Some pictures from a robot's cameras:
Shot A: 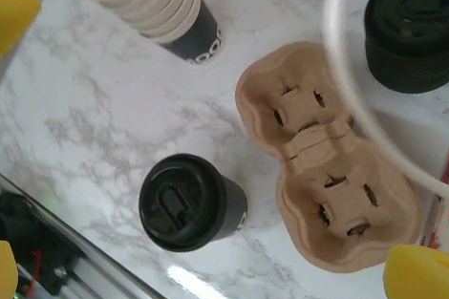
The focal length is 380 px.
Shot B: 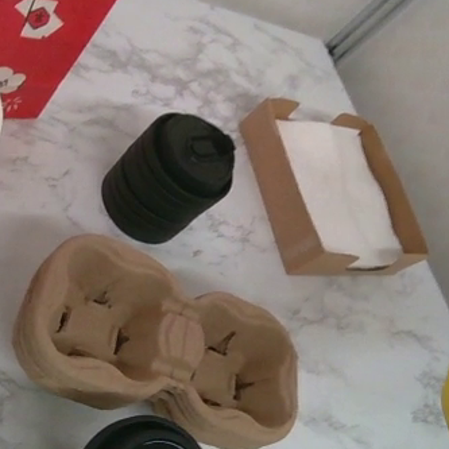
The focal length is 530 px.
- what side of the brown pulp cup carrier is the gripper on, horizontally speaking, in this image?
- right
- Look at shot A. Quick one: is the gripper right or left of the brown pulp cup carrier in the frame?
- left
